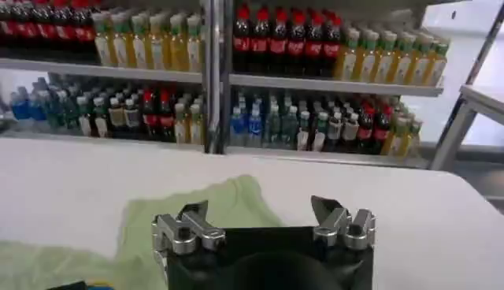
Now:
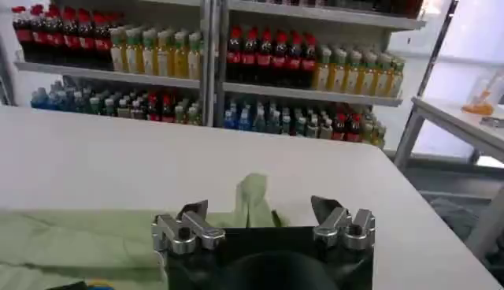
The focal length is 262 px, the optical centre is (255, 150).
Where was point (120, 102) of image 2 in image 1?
[112, 101]
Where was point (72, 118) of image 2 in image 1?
[21, 149]
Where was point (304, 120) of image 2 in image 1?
[325, 116]
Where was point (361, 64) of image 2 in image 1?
[395, 47]
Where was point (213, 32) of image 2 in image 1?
[215, 14]
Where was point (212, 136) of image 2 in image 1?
[222, 171]
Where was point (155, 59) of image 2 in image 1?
[148, 49]
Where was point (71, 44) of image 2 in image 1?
[47, 35]
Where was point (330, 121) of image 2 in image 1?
[356, 116]
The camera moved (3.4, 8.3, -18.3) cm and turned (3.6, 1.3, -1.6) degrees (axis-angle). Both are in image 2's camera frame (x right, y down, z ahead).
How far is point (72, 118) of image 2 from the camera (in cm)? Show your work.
Match in image 1: (21, 149)
Lens distortion: small
Corrected for the turn = (21, 149) rotated by (-3.6, -1.3, 1.6) degrees = (10, 159)
Shift in x = 10 - 72 = -62 px
Pixels from centre = 10 - 255 = -245 px
Depth = (focal length · move right - pixels from centre · move ahead) / shift = (262 · 3.4 - (-245) · (-18.3)) / (-62) = (890.8 - 4483.5) / (-62) = -3592.7 / (-62) = 57.9 cm
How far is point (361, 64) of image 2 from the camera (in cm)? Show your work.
Match in image 1: (395, 47)
Lens distortion: small
Corrected for the turn = (395, 47) rotated by (-3.6, -1.3, 1.6) degrees = (387, 70)
Shift in x = 387 - 361 = 26 px
Pixels from centre = 387 - 255 = 132 px
Depth = (focal length · move right - pixels from centre · move ahead) / shift = (262 · 3.4 - 132 · (-18.3)) / 26 = (890.8 - (-2415.6)) / 26 = 3306.4 / 26 = 127.2 cm
